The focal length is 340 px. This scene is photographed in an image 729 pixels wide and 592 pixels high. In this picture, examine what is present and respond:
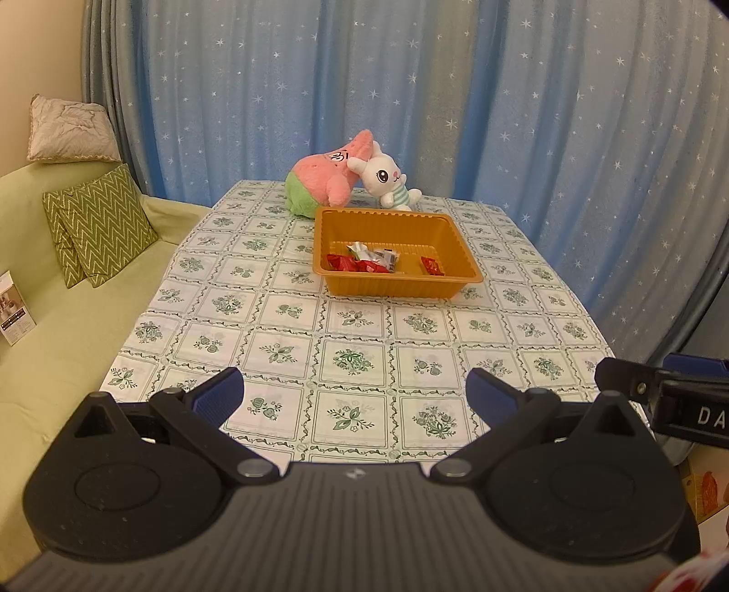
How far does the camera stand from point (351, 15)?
75.4 centimetres

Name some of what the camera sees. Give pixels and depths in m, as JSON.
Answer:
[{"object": "table", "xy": [282, 313], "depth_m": 0.499}, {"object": "snacks", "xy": [365, 262], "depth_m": 0.545}, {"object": "orange tray", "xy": [392, 286], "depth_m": 0.528}, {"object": "pink plush", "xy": [325, 179], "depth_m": 0.687}, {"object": "white rabbit plush", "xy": [385, 177], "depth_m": 0.723}, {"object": "green sofa", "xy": [68, 328], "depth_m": 0.798}]

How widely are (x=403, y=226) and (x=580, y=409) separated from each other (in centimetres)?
60.7

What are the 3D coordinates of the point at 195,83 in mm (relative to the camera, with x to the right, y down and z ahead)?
(-595, -766, 1001)

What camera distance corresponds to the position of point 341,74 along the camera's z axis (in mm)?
900

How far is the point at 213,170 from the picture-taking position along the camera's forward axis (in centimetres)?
118.9

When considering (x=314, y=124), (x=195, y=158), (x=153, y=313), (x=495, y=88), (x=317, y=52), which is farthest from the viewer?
(x=195, y=158)

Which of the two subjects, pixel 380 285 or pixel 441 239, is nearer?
pixel 380 285

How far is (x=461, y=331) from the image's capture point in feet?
1.659

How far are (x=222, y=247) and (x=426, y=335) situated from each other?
0.412 metres

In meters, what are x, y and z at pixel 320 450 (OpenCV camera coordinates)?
(-0.038, 0.174, 0.336)

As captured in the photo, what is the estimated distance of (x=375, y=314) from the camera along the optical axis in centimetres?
52.0

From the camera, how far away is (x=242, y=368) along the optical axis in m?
0.411

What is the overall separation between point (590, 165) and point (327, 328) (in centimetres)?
93.9

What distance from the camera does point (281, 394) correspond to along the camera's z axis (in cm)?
38.9

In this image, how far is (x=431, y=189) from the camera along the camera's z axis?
0.952m

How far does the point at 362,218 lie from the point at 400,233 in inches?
3.29

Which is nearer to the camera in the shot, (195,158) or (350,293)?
(350,293)
